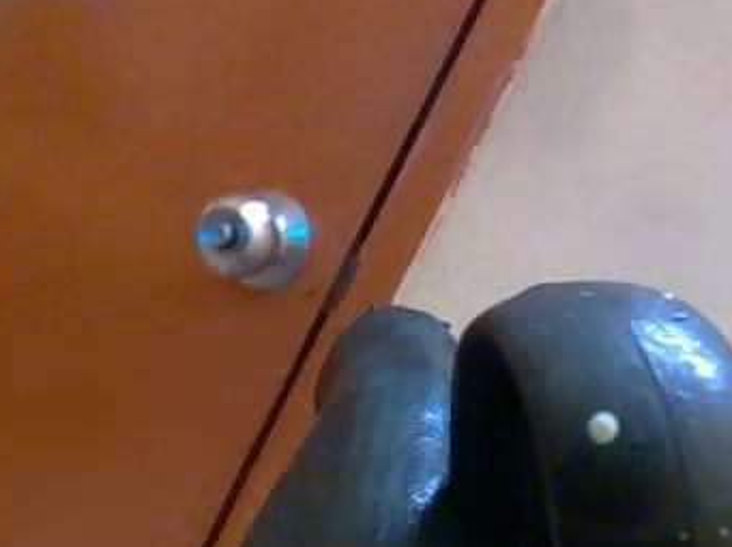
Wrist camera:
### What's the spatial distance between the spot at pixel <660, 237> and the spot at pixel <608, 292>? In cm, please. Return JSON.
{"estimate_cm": 46.8}

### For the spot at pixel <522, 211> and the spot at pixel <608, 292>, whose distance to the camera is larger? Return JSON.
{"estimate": "spot at pixel <522, 211>"}

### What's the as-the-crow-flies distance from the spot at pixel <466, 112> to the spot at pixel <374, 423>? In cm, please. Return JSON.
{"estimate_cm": 45.9}

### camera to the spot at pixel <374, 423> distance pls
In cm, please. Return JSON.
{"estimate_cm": 6.8}

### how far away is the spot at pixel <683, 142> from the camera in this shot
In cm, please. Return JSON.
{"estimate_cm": 50.8}

